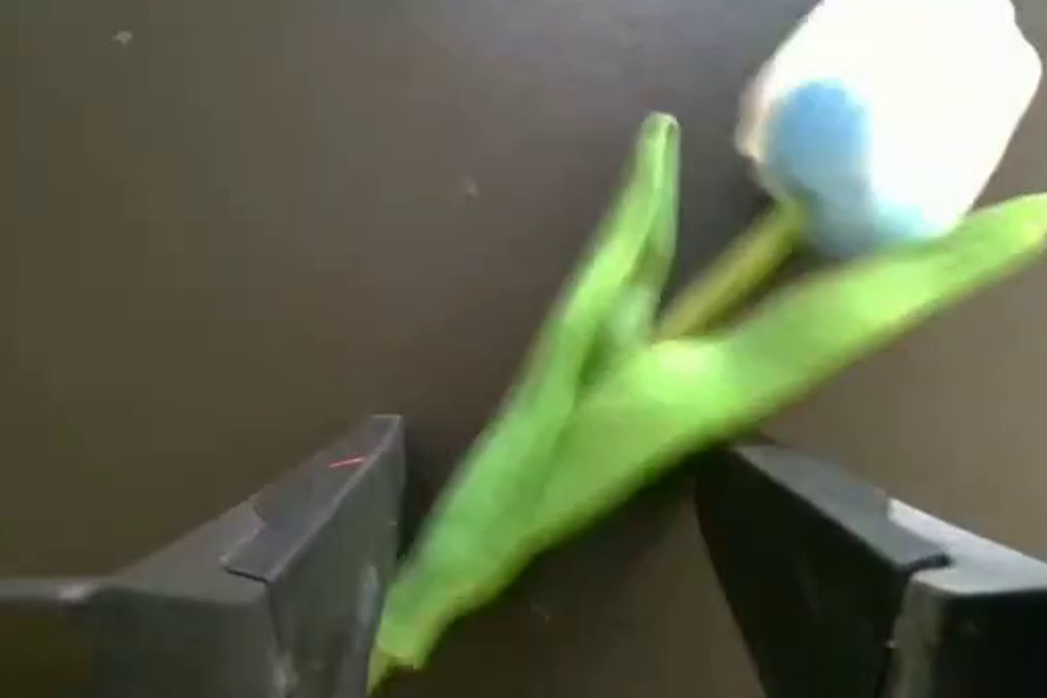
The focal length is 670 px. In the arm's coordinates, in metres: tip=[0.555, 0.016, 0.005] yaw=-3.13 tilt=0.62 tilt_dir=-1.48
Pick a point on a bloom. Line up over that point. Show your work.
Bloom: pixel (891, 101)
Going straight down, the gripper lands at: (557, 441)
Offset right in the picture: about 0.044 m
Offset up in the picture: about 0.041 m
Picture right, in the arm's axes = (cos(yaw), sin(yaw)) = (cos(-3.13), sin(-3.13)) = (-1.000, -0.012)
Picture up, in the arm's axes = (-sin(yaw), cos(yaw)) = (0.012, -1.000)
Move = offset right * picture right + offset up * picture up = 0.044 * (-1.000, -0.012) + 0.041 * (0.012, -1.000) = (-0.044, -0.042) m
New position = tip + move = (0.555, 0.016) + (-0.044, -0.042) = (0.511, -0.026) m
Distance to move = sqrt((-0.044)^2 + (-0.042)^2) = 0.061 m
Already lined up (within 0.02 m)? 0.061 >= 0.02, so no
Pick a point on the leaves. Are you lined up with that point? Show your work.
Leaves: pixel (500, 513)
Going straight down, the gripper lands at: (557, 441)
Offset right in the picture: about -0.008 m
Offset up in the picture: about -0.011 m
Picture right, in the arm's axes = (cos(yaw), sin(yaw)) = (cos(-3.13), sin(-3.13)) = (-1.000, -0.012)
Picture up, in the arm's axes = (-sin(yaw), cos(yaw)) = (0.012, -1.000)
Move = offset right * picture right + offset up * picture up = -0.008 * (-1.000, -0.012) + (-0.011) * (0.012, -1.000) = (0.008, 0.011) m
New position = tip + move = (0.555, 0.016) + (0.008, 0.011) = (0.563, 0.027) m
Distance to move = sqrt(0.008^2 + 0.011^2) = 0.014 m
Lined up (within 0.02 m)? 0.014 < 0.02, so yes
